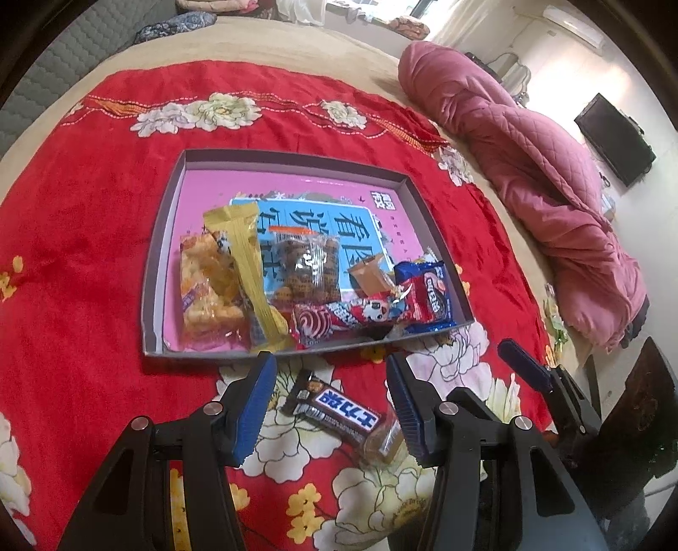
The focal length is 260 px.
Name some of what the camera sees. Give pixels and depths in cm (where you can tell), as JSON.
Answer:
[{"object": "chocolate bar", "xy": [348, 418], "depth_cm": 18.6}, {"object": "red cloth", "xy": [85, 271]}, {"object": "tray", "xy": [157, 271], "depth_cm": 17.8}]

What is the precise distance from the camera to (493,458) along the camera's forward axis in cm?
6.1

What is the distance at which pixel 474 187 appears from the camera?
1.672 ft

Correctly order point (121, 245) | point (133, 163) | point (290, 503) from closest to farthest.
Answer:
1. point (290, 503)
2. point (121, 245)
3. point (133, 163)

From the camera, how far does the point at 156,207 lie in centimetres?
21.4

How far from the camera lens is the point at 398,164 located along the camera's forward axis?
1.319 feet

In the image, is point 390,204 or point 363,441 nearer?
point 363,441

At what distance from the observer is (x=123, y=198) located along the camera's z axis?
197mm

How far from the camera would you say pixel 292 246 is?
216 mm

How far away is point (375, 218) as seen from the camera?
31.4cm

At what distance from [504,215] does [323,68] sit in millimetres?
642

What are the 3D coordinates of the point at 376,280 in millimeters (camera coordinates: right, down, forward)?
(39, -9, 236)

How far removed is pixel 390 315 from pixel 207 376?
0.147 meters

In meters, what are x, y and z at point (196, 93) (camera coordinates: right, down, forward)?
(-0.241, -0.346, 0.314)

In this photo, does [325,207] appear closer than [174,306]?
No

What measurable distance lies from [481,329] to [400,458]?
20.0 cm

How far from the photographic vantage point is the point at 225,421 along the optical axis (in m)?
0.074
